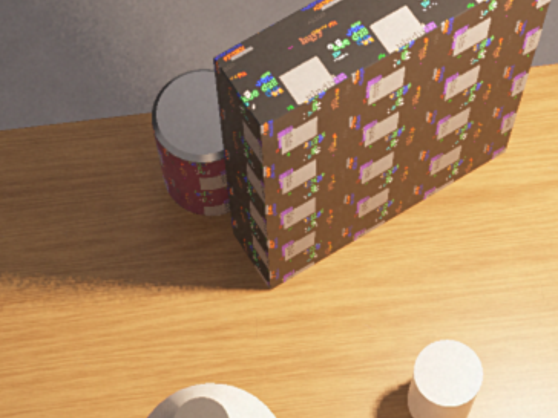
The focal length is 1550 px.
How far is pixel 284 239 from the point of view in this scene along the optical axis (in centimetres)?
108.3

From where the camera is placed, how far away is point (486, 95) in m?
1.069

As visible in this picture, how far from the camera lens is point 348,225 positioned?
1.138 m

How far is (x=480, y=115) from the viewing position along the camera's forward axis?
1097 millimetres

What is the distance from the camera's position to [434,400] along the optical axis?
1055mm

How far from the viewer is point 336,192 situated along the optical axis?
1.061 m

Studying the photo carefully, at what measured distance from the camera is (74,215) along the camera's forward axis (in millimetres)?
1189
